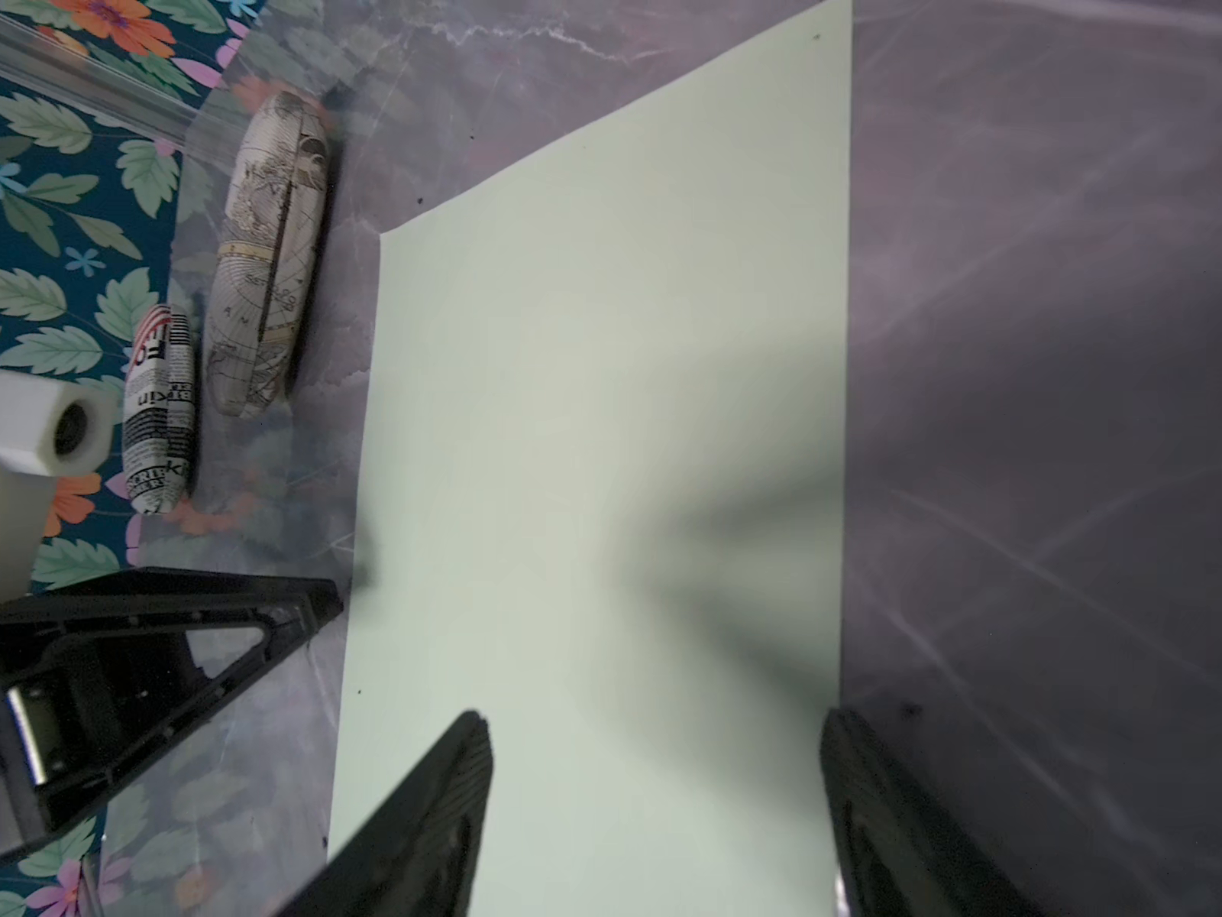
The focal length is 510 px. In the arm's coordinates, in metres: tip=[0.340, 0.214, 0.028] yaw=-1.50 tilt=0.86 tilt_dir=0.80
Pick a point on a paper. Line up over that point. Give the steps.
Paper: pixel (601, 536)
Going straight down, the gripper lands at: (704, 708)
Gap right in the image ~ -0.030 m
Gap up in the image ~ 0.034 m
Image right, in the arm's axes = (cos(yaw), sin(yaw)) = (cos(-1.50), sin(-1.50)) = (0.071, -0.997)
Image up, in the arm's axes = (-sin(yaw), cos(yaw)) = (0.997, 0.071)
Move = gap right * image right + gap up * image up = -0.030 * (0.071, -0.997) + 0.034 * (0.997, 0.071) = (0.032, 0.032) m
Goal = tip + move = (0.340, 0.214) + (0.032, 0.032) = (0.372, 0.246) m
Length of the move = sqrt(0.032**2 + 0.032**2) = 0.045 m
Lined up to begin with (within 0.02 m)? 0.045 >= 0.02, so no
